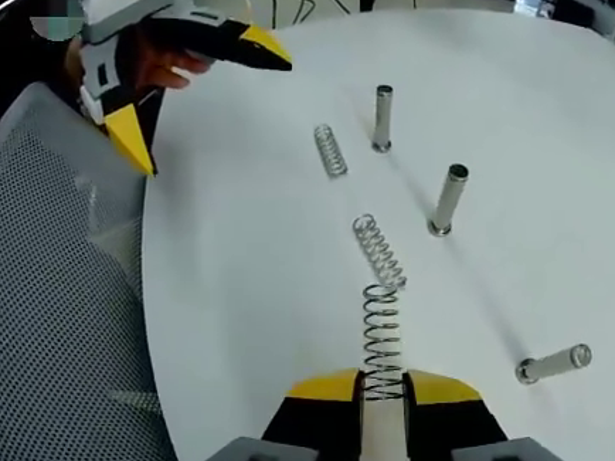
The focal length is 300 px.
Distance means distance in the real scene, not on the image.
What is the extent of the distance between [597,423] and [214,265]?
11.62 inches

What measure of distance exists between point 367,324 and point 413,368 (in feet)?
0.125

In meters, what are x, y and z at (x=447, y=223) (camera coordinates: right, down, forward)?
(0.097, -0.006, 0.194)

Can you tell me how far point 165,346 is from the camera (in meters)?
0.181

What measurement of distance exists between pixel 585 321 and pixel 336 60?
42.7cm

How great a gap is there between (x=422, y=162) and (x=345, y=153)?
69 millimetres

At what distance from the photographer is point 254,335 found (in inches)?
7.01

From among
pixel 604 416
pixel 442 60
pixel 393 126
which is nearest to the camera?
pixel 604 416

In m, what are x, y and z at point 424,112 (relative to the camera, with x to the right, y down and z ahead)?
(0.121, -0.131, 0.292)

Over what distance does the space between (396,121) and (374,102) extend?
42 millimetres

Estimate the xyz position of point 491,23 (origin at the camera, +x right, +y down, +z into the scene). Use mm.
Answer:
(364, -473, 453)

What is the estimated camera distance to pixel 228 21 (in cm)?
18.9

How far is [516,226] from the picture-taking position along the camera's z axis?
19.4 cm

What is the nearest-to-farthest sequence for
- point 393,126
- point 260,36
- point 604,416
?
point 604,416 → point 260,36 → point 393,126

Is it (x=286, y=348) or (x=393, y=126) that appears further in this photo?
(x=393, y=126)

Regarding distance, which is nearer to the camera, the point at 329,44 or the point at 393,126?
the point at 393,126

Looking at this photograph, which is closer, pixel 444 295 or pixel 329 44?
pixel 444 295

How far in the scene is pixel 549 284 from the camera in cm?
16.1

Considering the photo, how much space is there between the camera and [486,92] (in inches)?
12.42

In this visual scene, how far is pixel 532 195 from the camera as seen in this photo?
21.1 cm

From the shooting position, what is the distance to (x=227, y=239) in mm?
225

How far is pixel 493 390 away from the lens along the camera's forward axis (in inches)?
5.16

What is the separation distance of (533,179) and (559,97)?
0.842ft
